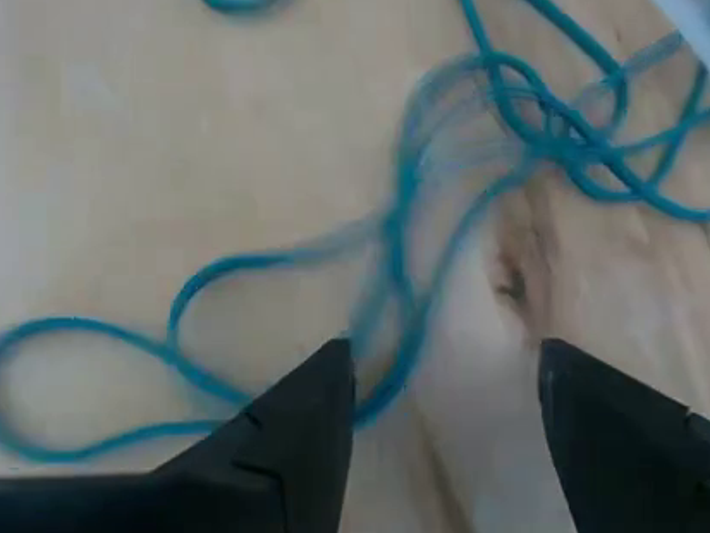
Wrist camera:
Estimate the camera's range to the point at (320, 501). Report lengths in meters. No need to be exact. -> roughly 0.08 meters
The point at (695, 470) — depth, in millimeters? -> roughly 58 millimeters
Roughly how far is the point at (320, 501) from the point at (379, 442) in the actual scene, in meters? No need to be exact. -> roughly 0.04 meters
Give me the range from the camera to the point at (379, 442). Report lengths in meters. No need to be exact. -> roughly 0.11 meters
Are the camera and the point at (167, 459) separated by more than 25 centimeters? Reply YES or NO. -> NO
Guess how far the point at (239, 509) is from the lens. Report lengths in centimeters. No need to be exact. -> roughly 5 centimeters
